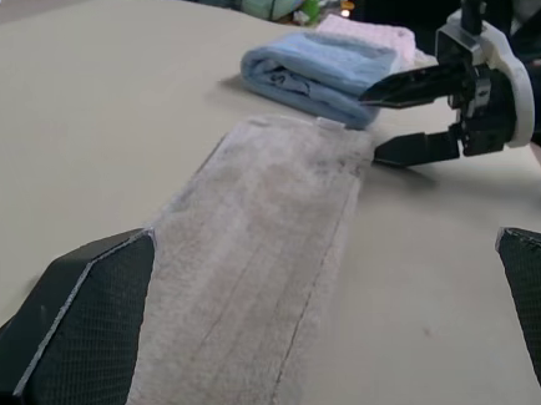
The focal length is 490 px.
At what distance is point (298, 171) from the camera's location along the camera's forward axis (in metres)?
0.354

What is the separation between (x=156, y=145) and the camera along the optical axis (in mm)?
352

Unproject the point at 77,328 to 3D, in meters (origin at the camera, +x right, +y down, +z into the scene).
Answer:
(-0.027, 0.018, 0.068)

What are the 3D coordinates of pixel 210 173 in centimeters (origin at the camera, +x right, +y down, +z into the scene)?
(-4.0, -1.9, 32.6)

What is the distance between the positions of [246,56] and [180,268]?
29.7 cm

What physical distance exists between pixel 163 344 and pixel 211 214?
0.334ft

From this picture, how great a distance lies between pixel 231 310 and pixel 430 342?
0.313 feet

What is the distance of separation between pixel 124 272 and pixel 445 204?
0.303 metres

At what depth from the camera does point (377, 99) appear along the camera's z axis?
1.103ft

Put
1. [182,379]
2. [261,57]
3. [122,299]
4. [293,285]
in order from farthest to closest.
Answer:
[261,57], [293,285], [182,379], [122,299]

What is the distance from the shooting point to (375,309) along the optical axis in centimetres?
24.2

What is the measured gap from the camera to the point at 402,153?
0.382 m

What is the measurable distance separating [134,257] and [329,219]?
221 millimetres

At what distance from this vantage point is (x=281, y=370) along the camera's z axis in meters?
0.198

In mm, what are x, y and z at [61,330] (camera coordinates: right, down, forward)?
(-27, 17, 64)

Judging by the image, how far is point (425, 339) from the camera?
0.755ft

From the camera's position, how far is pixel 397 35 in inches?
24.73

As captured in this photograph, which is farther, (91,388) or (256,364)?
(256,364)

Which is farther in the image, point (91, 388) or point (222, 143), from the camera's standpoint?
point (222, 143)

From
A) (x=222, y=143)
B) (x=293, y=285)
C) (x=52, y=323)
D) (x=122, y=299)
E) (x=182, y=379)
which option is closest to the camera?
(x=52, y=323)

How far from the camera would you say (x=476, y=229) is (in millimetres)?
327

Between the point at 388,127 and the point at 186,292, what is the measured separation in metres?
0.306

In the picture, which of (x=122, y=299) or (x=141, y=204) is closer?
(x=122, y=299)
